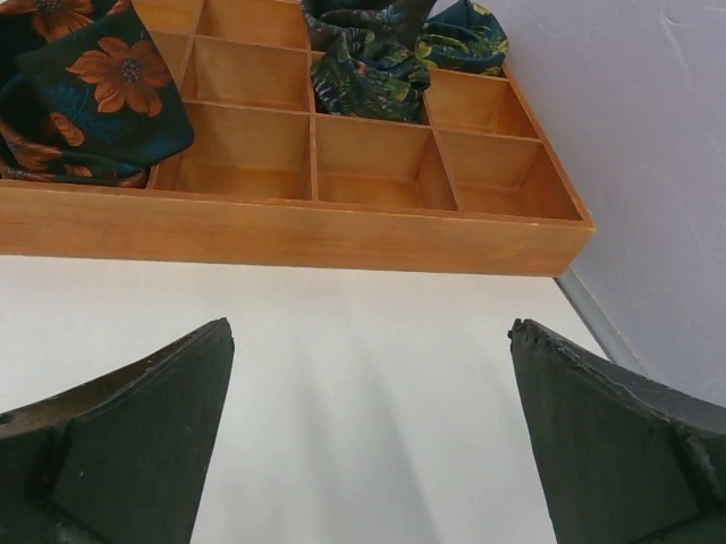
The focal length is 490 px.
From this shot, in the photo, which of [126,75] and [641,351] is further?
[641,351]

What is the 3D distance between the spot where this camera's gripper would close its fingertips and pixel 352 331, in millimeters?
124

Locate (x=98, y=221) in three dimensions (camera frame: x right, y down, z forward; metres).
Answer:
(-0.134, -0.026, 0.251)

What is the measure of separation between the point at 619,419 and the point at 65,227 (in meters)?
0.264

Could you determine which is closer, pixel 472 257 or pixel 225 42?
pixel 472 257

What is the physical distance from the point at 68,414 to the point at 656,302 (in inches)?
14.24

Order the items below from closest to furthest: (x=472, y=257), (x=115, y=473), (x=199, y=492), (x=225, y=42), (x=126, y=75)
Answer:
(x=115, y=473)
(x=199, y=492)
(x=126, y=75)
(x=472, y=257)
(x=225, y=42)

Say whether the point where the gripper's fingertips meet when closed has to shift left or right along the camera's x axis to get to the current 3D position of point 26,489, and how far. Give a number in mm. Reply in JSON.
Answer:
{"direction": "left", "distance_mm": 45}

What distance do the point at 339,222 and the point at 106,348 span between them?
5.21 inches

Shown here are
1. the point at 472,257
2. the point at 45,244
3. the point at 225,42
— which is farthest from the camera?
the point at 225,42

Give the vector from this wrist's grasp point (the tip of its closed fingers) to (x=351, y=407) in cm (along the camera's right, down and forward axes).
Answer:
(-0.8, 5.0, 9.3)

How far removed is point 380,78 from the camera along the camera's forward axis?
326mm

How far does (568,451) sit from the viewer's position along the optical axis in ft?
0.341

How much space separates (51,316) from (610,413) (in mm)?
255

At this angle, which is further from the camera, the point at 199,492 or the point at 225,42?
the point at 225,42

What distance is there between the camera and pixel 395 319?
0.283m

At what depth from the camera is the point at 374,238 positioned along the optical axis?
28.2cm

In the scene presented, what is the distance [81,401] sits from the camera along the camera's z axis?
86 mm

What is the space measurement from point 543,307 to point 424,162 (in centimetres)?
12.8

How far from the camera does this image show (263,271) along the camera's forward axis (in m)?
0.289

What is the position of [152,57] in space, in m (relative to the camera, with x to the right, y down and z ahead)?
(-0.100, -0.103, 0.236)

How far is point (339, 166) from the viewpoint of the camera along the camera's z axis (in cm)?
34.5

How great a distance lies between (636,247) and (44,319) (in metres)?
0.370

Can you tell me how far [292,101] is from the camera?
1.273ft

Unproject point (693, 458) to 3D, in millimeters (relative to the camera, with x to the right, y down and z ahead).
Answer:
(44, 25, 63)

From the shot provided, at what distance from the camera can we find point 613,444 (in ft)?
0.277

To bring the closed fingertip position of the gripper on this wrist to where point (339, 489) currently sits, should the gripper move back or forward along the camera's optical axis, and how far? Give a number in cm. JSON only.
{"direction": "forward", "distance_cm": 6.7}
